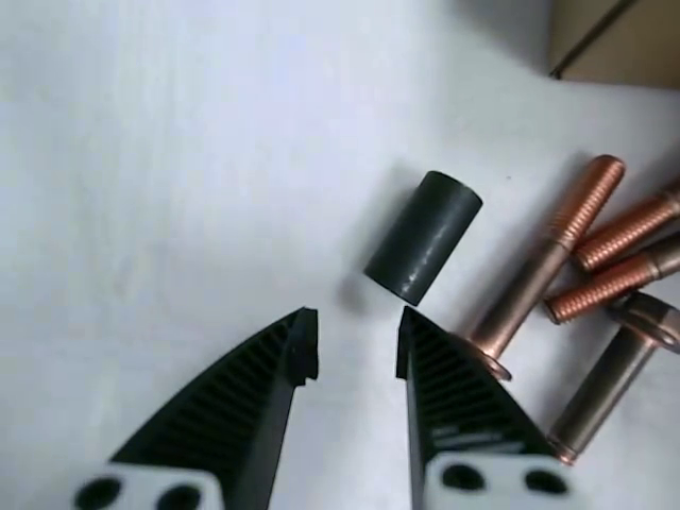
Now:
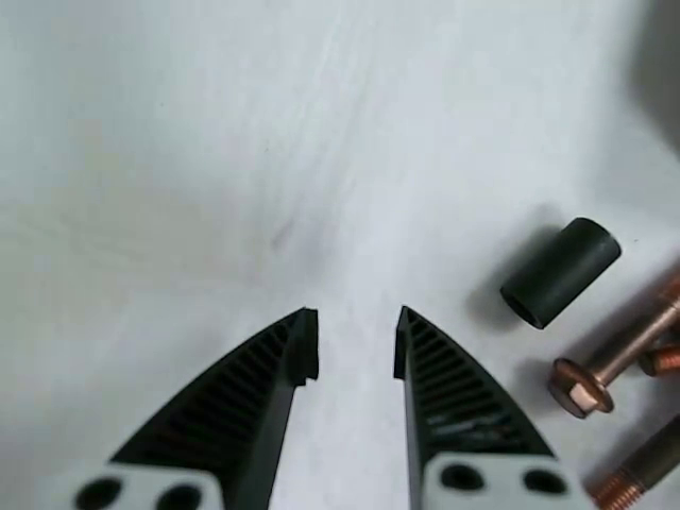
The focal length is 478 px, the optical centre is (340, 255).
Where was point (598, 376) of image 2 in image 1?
[488, 348]
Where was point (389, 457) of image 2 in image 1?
[294, 486]
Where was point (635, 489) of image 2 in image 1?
[567, 459]
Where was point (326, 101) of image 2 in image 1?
[132, 112]
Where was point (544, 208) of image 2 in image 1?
[397, 167]
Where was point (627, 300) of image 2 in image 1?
[513, 246]
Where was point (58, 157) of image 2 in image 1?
out of view
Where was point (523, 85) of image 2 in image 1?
[345, 36]
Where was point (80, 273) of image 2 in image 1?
out of view
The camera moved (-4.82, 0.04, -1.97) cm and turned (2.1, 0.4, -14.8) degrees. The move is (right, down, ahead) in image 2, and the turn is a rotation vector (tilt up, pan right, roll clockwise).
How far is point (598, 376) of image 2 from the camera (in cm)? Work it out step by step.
Same point in image 1: (488, 348)
Lens distortion: small
Corrected for the turn = (488, 348) rotated by (-2.1, -0.4, 14.8) degrees = (455, 401)
Disparity in x = 455 - 598 = -143 px
Pixels from centre = 455 - 340 = 115 px
Depth = (focal length * move right - pixels from centre * move ahead) / disparity = (478 * (-4.82) - 115 * (-1.97)) / (-143) = (-2303.96 - (-226.55)) / (-143) = -2077.41 / (-143) = 14.5 cm
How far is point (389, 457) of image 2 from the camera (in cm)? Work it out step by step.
Same point in image 1: (294, 486)
Lens distortion: small
Corrected for the turn = (294, 486) rotated by (-2.1, -0.4, 14.8) degrees = (229, 488)
Disparity in x = 229 - 389 = -160 px
Pixels from centre = 229 - 340 = -111 px
Depth = (focal length * move right - pixels from centre * move ahead) / disparity = (478 * (-4.82) - (-111) * (-1.97)) / (-160) = (-2303.96 - 218.67) / (-160) = -2522.63 / (-160) = 15.8 cm
